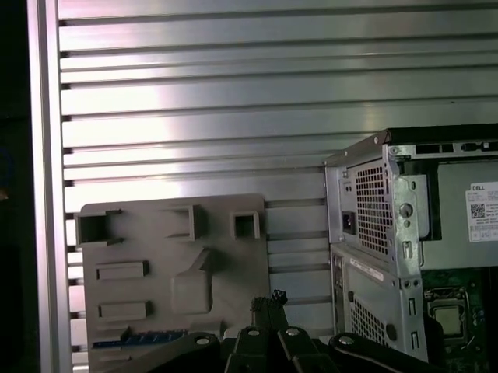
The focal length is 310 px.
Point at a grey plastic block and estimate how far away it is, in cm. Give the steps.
Position in the image: (132, 270)
Opposite edges: (96, 273), (147, 269)
Size in pixels = √((147 - 96)² + (273 - 269)²) = 51 px
Actual size ≈ 5.9 cm
Distance = focal length × actual size / size in pixels = 310 × 5.9 / 51 = 35.9 cm
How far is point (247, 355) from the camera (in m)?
0.091
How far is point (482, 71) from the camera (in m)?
0.387
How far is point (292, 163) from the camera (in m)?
0.377
